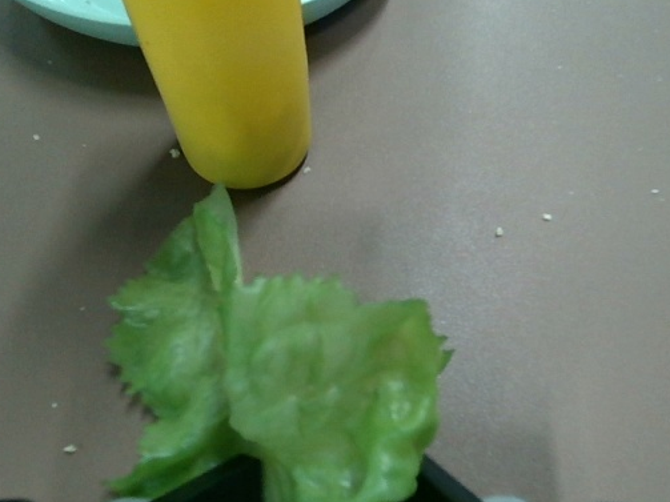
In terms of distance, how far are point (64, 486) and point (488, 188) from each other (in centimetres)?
16.1

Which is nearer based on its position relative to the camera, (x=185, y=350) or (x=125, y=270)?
(x=185, y=350)

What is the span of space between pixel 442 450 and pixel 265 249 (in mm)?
83

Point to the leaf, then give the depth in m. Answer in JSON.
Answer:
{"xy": [295, 393], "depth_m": 0.114}

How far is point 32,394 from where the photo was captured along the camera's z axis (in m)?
0.149

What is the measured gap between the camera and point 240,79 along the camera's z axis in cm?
14.0

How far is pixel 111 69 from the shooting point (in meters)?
0.209

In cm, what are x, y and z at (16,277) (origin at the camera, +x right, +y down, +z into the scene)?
(-9.9, 0.9, 16.7)

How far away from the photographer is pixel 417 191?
18.4 cm

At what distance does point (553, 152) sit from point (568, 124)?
0.017m

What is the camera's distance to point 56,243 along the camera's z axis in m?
0.173

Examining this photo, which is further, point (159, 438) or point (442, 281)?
point (442, 281)

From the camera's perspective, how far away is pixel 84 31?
192mm

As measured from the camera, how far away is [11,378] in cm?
15.1

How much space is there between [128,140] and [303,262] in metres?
0.081

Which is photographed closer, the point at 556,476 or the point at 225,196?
the point at 556,476

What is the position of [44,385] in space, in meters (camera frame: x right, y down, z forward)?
(-0.083, 0.039, 0.150)

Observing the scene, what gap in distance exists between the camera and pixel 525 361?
154 millimetres
